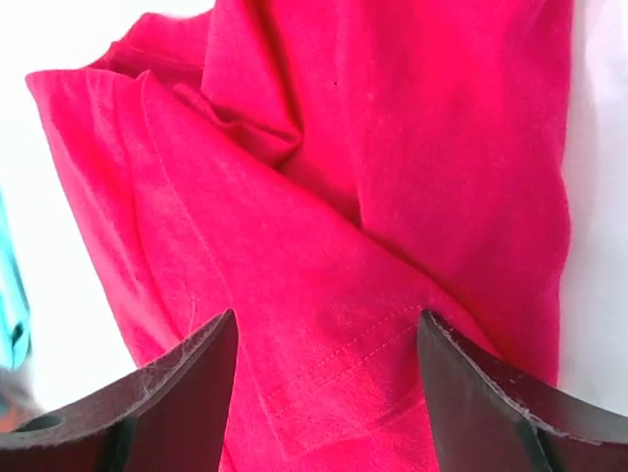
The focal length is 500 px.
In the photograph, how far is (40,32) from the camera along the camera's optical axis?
0.327m

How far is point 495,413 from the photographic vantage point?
0.262ft

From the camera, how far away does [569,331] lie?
0.121 m

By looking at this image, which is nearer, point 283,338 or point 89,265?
point 283,338

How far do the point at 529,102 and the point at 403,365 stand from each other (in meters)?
0.079

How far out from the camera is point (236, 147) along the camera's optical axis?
0.571 feet

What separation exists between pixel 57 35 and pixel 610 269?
0.333m

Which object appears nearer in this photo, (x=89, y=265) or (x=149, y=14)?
(x=149, y=14)

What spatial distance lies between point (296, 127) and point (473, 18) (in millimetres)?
66

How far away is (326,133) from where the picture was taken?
0.161m

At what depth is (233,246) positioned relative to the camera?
174 mm

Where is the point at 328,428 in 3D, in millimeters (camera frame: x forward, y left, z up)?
(161, -5, -63)

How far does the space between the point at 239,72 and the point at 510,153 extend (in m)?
0.097

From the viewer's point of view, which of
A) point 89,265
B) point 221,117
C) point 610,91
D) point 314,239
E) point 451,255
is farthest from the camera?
point 89,265

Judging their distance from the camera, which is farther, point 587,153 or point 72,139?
point 72,139

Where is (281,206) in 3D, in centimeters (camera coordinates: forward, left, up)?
(16.4, 1.0, 0.9)

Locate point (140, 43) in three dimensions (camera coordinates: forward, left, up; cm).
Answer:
(22.2, 7.5, 8.3)

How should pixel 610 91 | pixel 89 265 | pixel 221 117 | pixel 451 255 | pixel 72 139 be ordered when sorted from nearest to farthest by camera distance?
pixel 610 91 < pixel 451 255 < pixel 221 117 < pixel 72 139 < pixel 89 265

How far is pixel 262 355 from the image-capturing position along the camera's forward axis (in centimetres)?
17.0

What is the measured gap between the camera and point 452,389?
109 mm

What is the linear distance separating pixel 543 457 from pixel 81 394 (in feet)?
1.357

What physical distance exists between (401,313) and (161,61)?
15.0 centimetres

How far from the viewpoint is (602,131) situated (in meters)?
0.111
